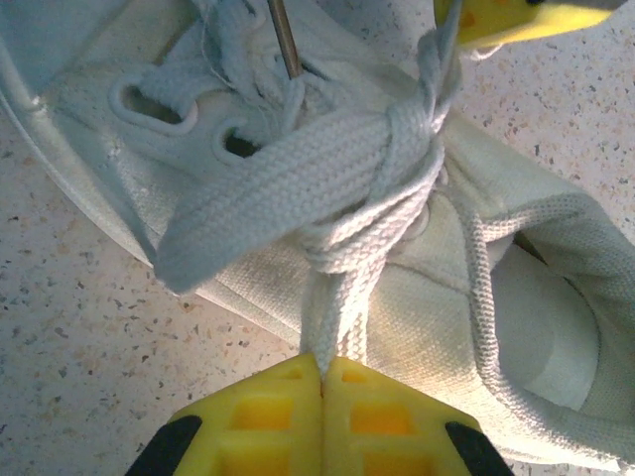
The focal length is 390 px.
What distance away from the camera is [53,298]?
13.4cm

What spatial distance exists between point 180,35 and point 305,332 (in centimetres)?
8.4

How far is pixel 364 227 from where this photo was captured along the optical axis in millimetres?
75

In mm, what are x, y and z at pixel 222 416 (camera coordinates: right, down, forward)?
(-16, 30, 64)

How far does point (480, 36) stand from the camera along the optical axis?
10.6 cm

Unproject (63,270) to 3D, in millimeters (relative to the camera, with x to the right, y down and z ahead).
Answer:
(-90, 12, 135)

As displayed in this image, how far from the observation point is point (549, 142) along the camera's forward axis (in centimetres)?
18.4

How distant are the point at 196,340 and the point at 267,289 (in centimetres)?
5.9

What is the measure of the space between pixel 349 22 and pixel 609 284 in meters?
0.140

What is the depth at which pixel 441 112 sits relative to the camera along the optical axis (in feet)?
0.270

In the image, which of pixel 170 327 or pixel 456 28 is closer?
pixel 456 28

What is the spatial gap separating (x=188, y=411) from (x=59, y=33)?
3.81 inches

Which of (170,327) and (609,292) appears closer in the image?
(609,292)

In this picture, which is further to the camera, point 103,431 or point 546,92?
point 546,92

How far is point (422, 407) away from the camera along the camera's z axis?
66 millimetres

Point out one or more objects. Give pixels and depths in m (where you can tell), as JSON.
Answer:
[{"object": "twisted strand", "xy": [335, 297]}, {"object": "loose aglet", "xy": [285, 40], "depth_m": 0.087}, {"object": "knot", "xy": [392, 149], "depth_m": 0.075}]

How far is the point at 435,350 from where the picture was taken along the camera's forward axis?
0.265ft

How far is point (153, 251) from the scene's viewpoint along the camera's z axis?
4.29 inches
